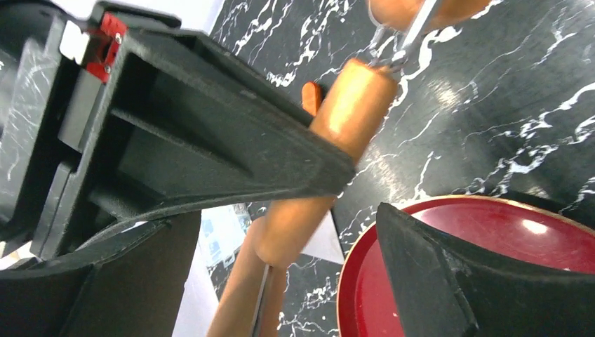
> What depth would a depth sensor at the camera report for the red plate at (509, 227)? Use a full sentence.
Seen from the camera, the red plate at (509, 227) lies at a depth of 10 in.
> What depth would a depth sensor at the camera report for the handle at (348, 119)? Use a full sentence.
Seen from the camera, the handle at (348, 119) lies at a depth of 4 in.
> side-to-side offset of the red plate at (509, 227) from fingertips
Use a full sentence.
I need to move sideways to line up with the red plate at (509, 227), and the move is 7 in to the right.
> The handle at (348, 119): left or right of the hand? Use a full sentence.
The handle at (348, 119) is positioned to the gripper's right.
